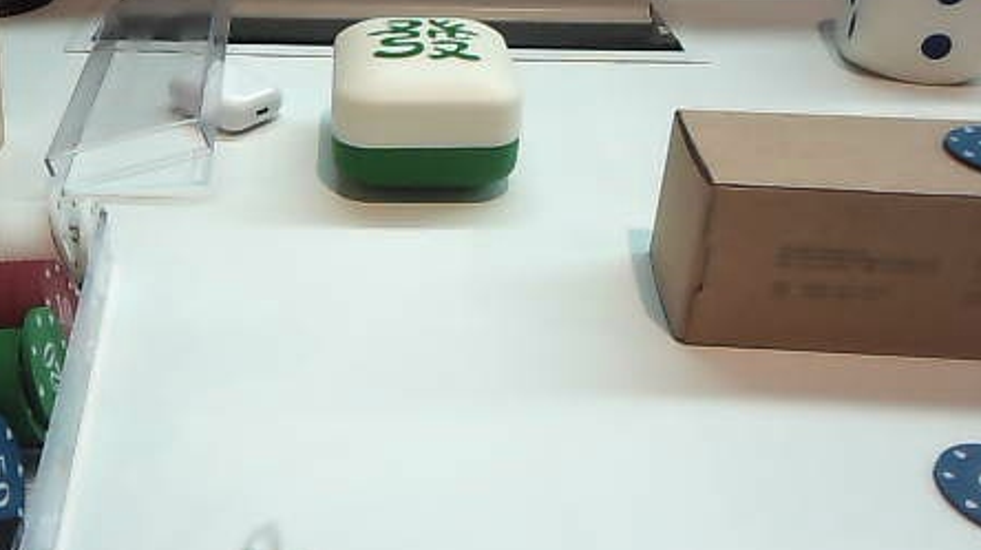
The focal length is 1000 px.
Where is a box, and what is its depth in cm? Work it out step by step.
Location: (807, 233)
Opposite edges: (851, 349), (861, 117)
Apparent size = √((861 - 851)² + (349 - 117)²) = 232 px
Physical size ≈ 8.8 cm
Depth = focal length × physical size / apparent size = 1000 × 8.8 / 232 = 37.9 cm
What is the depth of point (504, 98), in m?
0.440
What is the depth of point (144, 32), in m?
0.644
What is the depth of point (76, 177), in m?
0.482
